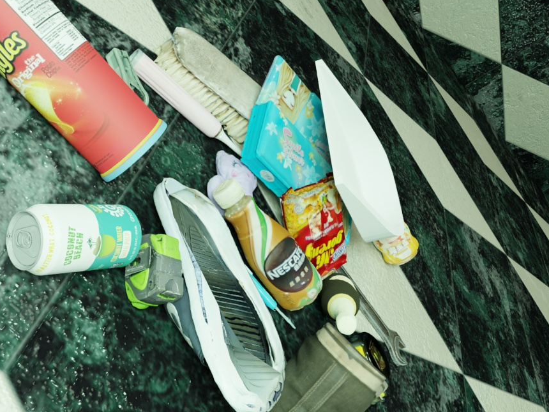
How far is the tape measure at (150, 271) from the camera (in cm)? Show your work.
Edges: (154, 233), (154, 306)
Actual span ≈ 6.4 cm
Span in the image = 306 - 233 = 73 px
Focal length ≈ 590 px
Distance = focal length * actual span / span in the image = 590 * 6.4 / 73 = 51.7 cm
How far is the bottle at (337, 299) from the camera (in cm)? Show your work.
Edges: (341, 274), (341, 333)
Actual span ≈ 6.9 cm
Span in the image = 333 - 274 = 59 px
Distance = focal length * actual span / span in the image = 590 * 6.9 / 59 = 69.0 cm
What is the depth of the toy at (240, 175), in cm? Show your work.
Edges: (216, 152), (252, 195)
Actual span ≈ 6.7 cm
Span in the image = sqrt((252 - 216)^2 + (195 - 152)^2) = 56 px
Distance = focal length * actual span / span in the image = 590 * 6.7 / 56 = 70.6 cm
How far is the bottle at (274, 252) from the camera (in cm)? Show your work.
Edges: (221, 183), (309, 304)
Actual span ≈ 17.0 cm
Span in the image = sqrt((309 - 221)^2 + (304 - 183)^2) = 150 px
Distance = focal length * actual span / span in the image = 590 * 17.0 / 150 = 66.9 cm
